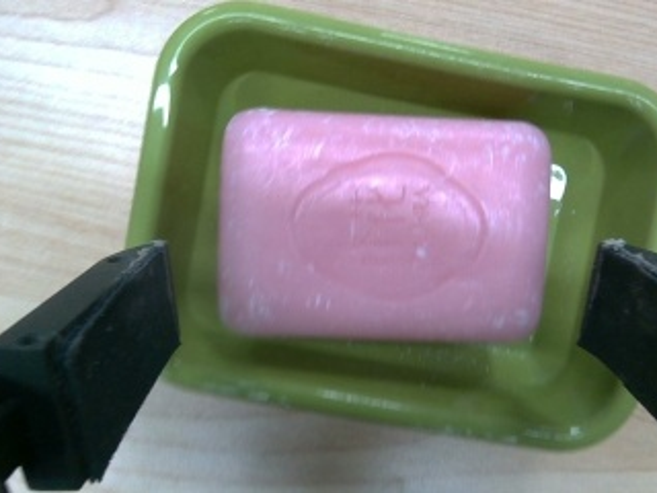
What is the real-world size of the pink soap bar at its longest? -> Around 0.071 meters, longest side.
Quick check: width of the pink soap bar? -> roughly 0.048 meters
